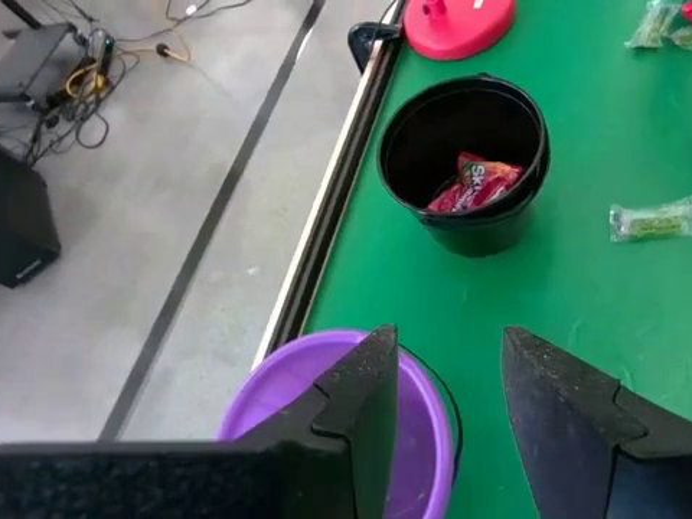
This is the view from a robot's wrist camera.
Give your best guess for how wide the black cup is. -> 144mm
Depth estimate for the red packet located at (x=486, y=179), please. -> 459mm
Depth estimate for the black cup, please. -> 454mm
